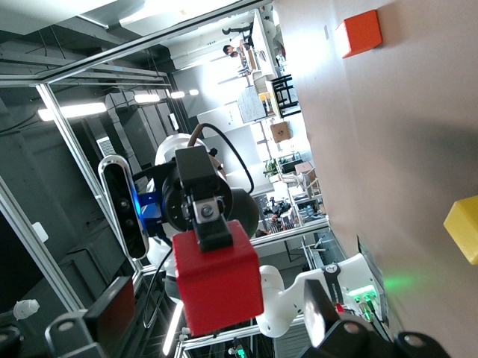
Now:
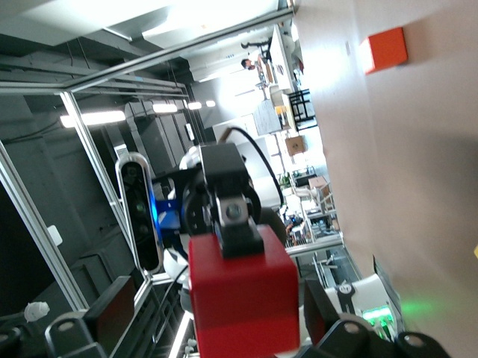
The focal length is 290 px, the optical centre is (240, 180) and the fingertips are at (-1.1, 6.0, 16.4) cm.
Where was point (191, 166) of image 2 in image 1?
[169, 161]
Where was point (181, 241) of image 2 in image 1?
[163, 229]
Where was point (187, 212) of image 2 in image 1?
[167, 204]
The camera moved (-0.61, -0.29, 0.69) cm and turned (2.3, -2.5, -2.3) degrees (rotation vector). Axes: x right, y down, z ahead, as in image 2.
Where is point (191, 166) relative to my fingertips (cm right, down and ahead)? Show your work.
In image 1: (169, 161)
Lens distortion: small
Corrected for the turn = (169, 161) rotated by (-2.3, 2.5, 2.3) degrees = (183, 170)
Shift in x = 183 - 191 = -8 px, too small to triangulate
Depth ≈ 28.7 cm
Right of the camera = (x - centre x) × depth / focal length = (191 - 240) × 28.7 / 290 = -4.8 cm
Down from the camera = (y - centre y) × depth / focal length = (166 - 180) × 28.7 / 290 = -1.4 cm
From the fingertips = (right, down, depth) - fingertips = (-4.8, -1.4, 28.7) - (-1.1, 6.0, 16.4) = (-3.7, -7.4, 12.3) cm
Between the fingers? no
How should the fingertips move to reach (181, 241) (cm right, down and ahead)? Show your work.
In image 1: (163, 229)
Lens distortion: small
Corrected for the turn = (163, 229) rotated by (-2.3, 2.5, 2.3) degrees = (174, 238)
Shift in x = 174 - 181 = -7 px, too small to triangulate
Depth ≈ 29.1 cm
Right of the camera = (x - centre x) × depth / focal length = (181 - 240) × 29.1 / 290 = -5.9 cm
Down from the camera = (y - centre y) × depth / focal length = (241 - 180) × 29.1 / 290 = 6.1 cm
From the fingertips = (right, down, depth) - fingertips = (-5.9, 6.1, 29.1) - (-1.1, 6.0, 16.4) = (-4.8, 0.1, 12.7) cm
Between the fingers? no
